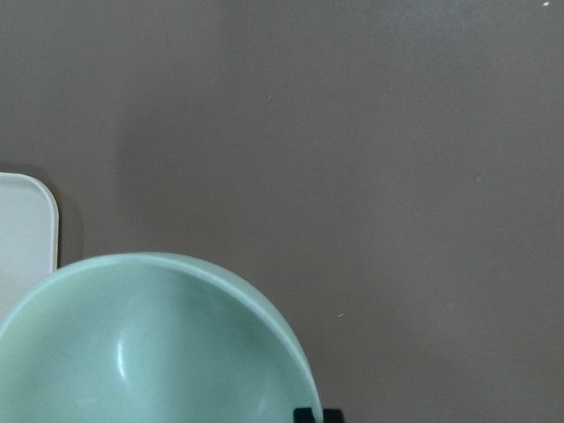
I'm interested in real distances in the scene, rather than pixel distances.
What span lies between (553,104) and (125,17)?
0.322 metres

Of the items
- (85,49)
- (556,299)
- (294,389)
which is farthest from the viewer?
(85,49)

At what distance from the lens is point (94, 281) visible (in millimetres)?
187

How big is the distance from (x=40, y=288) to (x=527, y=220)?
0.977 feet

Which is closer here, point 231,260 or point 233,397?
point 233,397

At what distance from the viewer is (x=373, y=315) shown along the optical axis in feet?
0.992

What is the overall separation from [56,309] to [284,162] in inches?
7.07

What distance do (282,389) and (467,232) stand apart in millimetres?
174

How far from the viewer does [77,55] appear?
33.0 cm

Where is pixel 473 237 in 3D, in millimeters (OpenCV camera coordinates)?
(135, 19, 288)

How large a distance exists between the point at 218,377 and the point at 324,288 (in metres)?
0.123

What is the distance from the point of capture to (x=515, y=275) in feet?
0.932

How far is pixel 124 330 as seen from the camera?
0.202m

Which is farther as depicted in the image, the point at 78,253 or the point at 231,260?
the point at 78,253

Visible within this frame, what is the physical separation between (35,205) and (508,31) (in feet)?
1.265

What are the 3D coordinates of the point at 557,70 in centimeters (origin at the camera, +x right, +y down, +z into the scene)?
(18.5, -9.4, 27.2)

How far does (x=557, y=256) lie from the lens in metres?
0.279

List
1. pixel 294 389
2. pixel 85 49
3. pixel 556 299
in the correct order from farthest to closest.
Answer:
pixel 85 49, pixel 556 299, pixel 294 389

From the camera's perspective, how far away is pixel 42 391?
189 millimetres

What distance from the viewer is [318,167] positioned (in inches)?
11.92

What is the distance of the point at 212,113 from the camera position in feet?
1.030

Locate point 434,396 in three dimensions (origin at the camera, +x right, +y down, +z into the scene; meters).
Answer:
(0.112, 0.137, 0.298)

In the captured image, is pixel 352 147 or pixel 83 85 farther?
pixel 83 85
